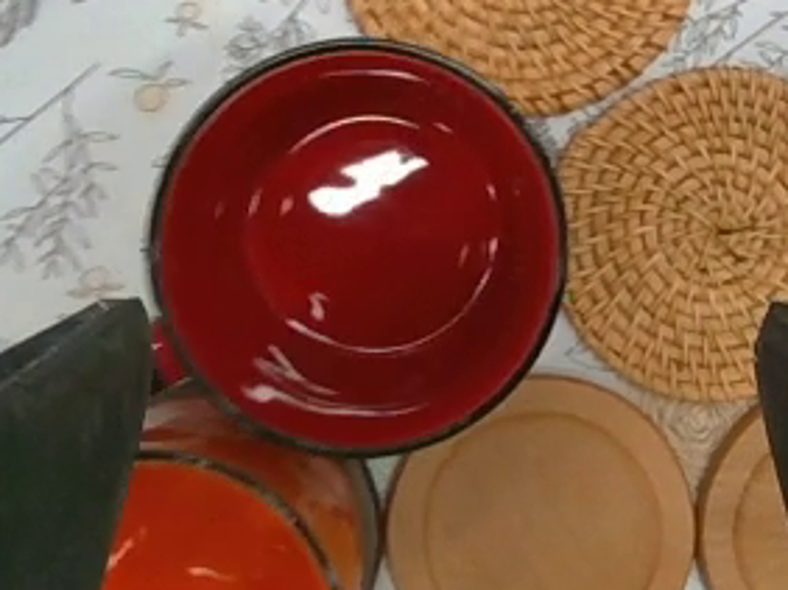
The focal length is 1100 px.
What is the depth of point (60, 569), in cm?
11.9
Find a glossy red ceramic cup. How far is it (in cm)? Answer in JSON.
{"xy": [359, 225], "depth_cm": 30.7}
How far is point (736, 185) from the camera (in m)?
0.319
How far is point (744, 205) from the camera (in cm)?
31.9
